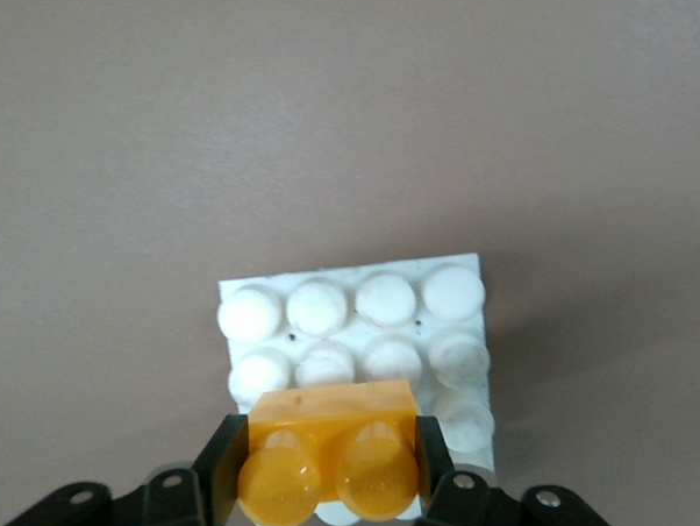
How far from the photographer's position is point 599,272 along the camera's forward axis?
224 millimetres

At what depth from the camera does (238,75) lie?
8.47 inches

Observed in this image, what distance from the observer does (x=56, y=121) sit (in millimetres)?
219

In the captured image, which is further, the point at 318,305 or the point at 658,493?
the point at 658,493

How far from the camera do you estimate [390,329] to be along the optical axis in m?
0.213

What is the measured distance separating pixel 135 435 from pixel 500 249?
21.3cm

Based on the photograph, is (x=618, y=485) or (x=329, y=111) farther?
(x=618, y=485)

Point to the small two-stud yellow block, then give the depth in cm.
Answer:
(333, 453), 15.5 cm

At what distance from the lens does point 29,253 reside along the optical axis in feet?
0.744

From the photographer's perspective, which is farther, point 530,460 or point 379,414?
point 530,460

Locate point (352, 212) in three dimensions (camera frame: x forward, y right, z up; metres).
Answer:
(0.223, 0.002, 0.025)

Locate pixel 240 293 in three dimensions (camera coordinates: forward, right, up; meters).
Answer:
(0.213, -0.052, -0.015)

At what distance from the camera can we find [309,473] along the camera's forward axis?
14.2 cm

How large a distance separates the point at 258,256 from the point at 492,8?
0.534 feet

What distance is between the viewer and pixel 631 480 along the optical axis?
23.8cm

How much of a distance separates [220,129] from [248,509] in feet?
0.539

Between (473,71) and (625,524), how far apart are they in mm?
254

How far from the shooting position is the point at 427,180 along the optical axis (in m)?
0.220
